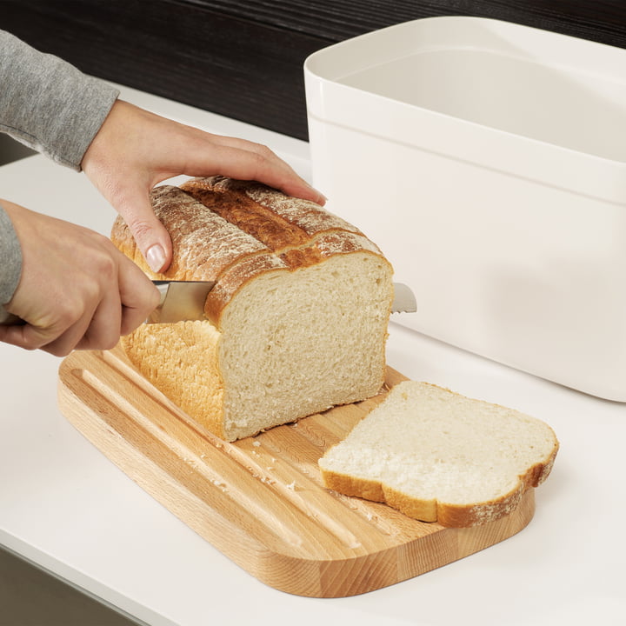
* **the loaf of bread at (263, 307) depth (from camera):** 97 cm
* **the wooden cutting board at (263, 487) depth from viewpoint:** 93 cm
* **measured depth of the knife at (198, 291):** 96 cm
* **dist the loaf of bread at (263, 307) to the knife at (198, 291):** 5 cm
